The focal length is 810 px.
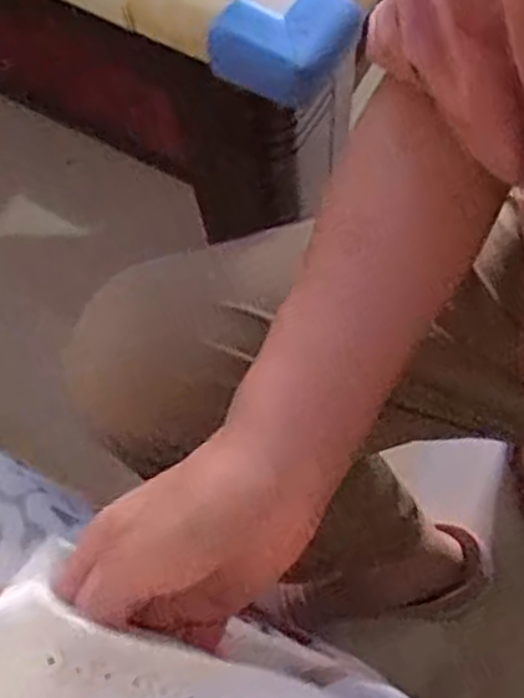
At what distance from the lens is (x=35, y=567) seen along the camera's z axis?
41.2 centimetres

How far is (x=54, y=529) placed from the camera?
43.6 centimetres

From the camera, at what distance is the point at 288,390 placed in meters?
0.35

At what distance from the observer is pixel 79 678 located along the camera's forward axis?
348 mm

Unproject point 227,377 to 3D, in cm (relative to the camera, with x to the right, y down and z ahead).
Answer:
(-1.8, 1.5, 43.6)

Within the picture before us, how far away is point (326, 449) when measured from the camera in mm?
352

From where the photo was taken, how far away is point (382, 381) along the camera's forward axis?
0.37 metres

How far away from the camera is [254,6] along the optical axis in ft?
1.37

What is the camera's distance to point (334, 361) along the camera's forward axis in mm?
359

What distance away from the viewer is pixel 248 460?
1.112 ft
